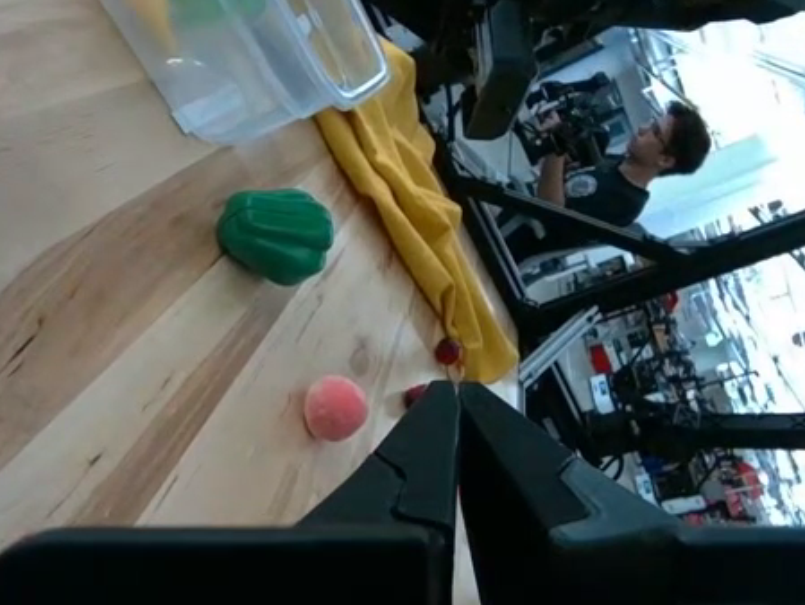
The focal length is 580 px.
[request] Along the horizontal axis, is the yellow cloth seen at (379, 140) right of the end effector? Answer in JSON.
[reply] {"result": false}
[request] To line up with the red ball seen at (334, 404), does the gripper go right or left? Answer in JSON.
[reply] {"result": "left"}
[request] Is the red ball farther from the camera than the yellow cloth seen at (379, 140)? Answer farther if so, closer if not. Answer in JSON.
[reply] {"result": "closer"}
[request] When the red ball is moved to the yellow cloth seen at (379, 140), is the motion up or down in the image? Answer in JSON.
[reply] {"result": "up"}
